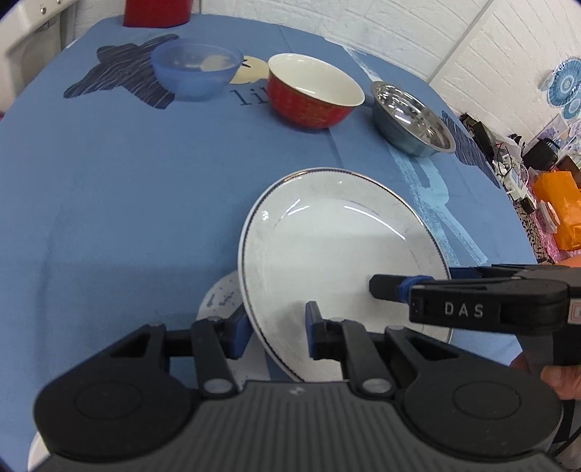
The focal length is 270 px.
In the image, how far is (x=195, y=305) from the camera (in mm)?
158

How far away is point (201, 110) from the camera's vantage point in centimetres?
24.1

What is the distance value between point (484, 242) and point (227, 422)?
0.393 m

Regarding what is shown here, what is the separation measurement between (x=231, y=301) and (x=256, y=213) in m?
0.058

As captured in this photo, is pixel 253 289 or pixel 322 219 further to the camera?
pixel 322 219

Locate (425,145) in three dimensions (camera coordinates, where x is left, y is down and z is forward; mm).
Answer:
(-153, -117, 291)

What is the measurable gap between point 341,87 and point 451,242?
0.741 feet

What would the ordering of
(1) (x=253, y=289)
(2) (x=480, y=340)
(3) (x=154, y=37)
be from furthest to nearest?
(3) (x=154, y=37) > (2) (x=480, y=340) > (1) (x=253, y=289)

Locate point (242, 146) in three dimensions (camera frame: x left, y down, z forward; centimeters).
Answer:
(5.3, -8.7, 23.6)

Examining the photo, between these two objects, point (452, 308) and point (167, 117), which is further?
point (167, 117)

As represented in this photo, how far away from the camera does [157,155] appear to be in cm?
19.8

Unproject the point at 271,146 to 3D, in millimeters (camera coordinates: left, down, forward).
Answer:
(28, -91, 248)

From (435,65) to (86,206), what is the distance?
0.878m

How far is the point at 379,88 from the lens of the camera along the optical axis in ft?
1.048

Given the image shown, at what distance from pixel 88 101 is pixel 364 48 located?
64.0 centimetres

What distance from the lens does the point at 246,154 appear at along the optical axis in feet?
0.763

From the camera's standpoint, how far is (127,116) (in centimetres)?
20.5

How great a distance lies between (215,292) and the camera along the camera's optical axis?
167 mm

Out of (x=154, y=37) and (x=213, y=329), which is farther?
(x=154, y=37)

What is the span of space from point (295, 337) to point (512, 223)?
490 mm

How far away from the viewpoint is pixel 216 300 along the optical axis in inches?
6.50

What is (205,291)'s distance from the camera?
165 millimetres

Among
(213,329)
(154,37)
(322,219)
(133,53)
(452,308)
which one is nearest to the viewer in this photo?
(213,329)
